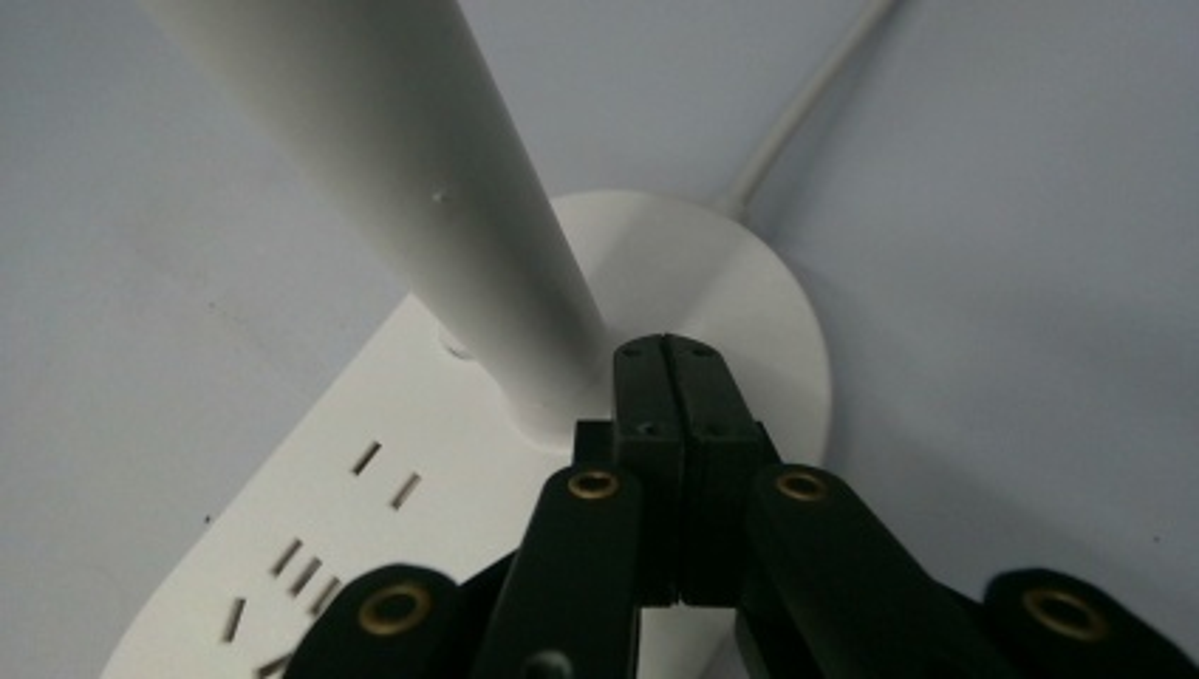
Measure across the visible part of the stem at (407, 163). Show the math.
True size: about 2.0 cm
Opposite edges: (352, 216), (494, 82)
Apparent size = sqrt((494 - 352)^2 + (216 - 82)^2) = 195 px
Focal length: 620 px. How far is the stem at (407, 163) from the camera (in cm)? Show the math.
Distance = focal length * true size / apparent size = 620 * 2.0 / 195 = 6.4 cm
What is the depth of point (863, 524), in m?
0.061
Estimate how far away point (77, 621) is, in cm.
16.2
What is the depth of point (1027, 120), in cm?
16.3
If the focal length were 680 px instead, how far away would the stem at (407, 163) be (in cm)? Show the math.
Distance = focal length * true size / apparent size = 680 * 2.0 / 195 = 7.0 cm
